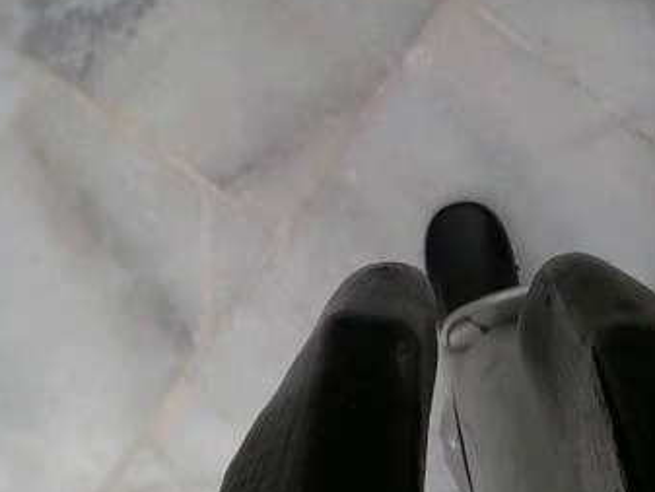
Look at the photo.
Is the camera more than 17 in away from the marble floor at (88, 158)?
Yes
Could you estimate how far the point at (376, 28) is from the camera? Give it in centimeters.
~64.3 cm
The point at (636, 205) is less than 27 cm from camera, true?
No
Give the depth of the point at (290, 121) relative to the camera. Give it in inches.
~26.1 in
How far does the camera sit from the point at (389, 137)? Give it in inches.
~25.4 in
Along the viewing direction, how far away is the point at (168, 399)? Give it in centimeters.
~69.9 cm
